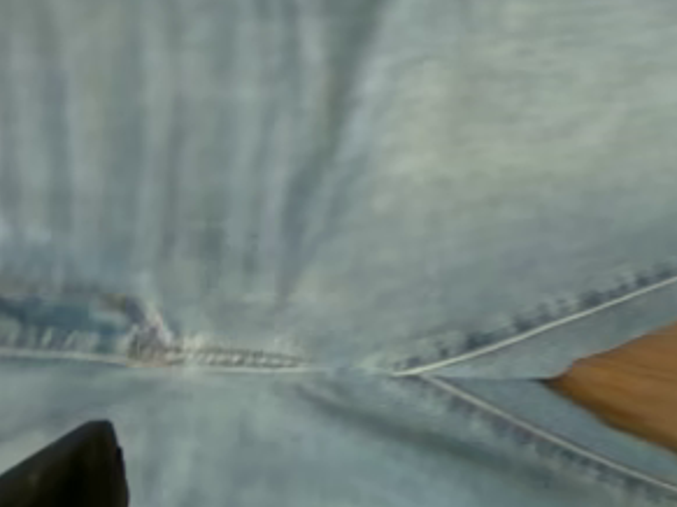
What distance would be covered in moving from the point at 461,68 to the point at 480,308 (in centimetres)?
11.4

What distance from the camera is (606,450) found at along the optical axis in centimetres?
36.6

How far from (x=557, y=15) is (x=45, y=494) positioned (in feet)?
1.060

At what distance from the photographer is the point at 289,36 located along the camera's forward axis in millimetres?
345

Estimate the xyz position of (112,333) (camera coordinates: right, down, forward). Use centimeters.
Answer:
(-10.1, 3.6, 36.2)

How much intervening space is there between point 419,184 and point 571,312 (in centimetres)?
9.6

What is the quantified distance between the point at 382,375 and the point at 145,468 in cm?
11.7

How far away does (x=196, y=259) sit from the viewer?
0.357 metres

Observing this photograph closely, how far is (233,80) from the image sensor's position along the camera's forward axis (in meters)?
0.348

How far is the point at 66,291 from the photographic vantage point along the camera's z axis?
359mm

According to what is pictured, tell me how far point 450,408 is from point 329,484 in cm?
6.7

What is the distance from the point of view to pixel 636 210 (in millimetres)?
352

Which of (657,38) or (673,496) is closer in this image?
(657,38)

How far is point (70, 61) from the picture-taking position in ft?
1.141

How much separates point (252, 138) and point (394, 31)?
8.2cm

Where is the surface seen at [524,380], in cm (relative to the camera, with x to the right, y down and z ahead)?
(9.0, 6.1, 36.2)

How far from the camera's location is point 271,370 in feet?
1.190

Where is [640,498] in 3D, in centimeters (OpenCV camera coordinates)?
(15.0, 12.2, 36.8)

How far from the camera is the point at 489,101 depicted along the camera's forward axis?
347mm
